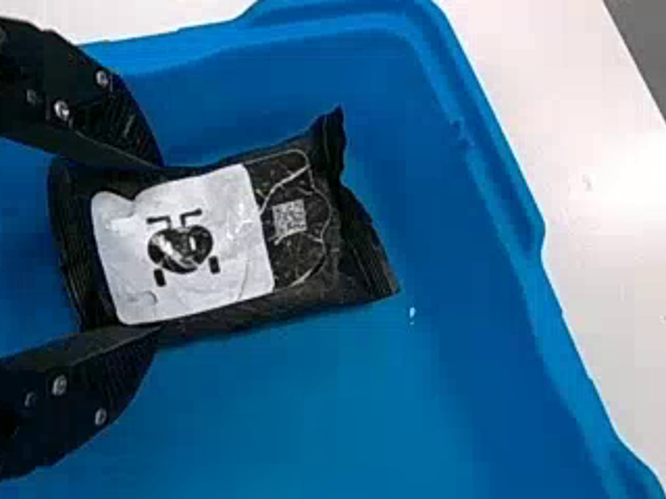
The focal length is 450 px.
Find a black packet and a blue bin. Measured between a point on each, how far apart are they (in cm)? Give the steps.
Black packet: at (175, 233), depth ≈ 17.6 cm
Blue bin: at (415, 396), depth ≈ 21.7 cm
Difference in the image plane ≈ 12.9 cm
Depth difference = 21.7 − 17.6 = 4.1 cm
Straight-line distance = √(difference in the image plane² + depth difference²) = √(12.9² + 4.1²) = 13.5 cm
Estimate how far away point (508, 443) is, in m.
0.193
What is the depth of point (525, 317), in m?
0.170
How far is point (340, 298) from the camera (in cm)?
19.9
